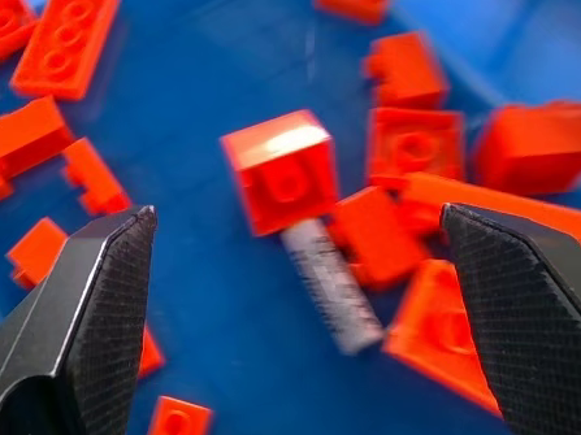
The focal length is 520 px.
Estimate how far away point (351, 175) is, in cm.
18.4
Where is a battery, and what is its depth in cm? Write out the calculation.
Location: (351, 321)
Opposite edges: (297, 224), (365, 345)
Apparent size = √((365 - 297)² + (345 - 224)²) = 139 px
Physical size ≈ 4.3 cm
Depth = focal length × physical size / apparent size = 520 × 4.3 / 139 = 16.1 cm
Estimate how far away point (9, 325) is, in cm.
6.3
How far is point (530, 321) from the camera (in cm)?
7.2
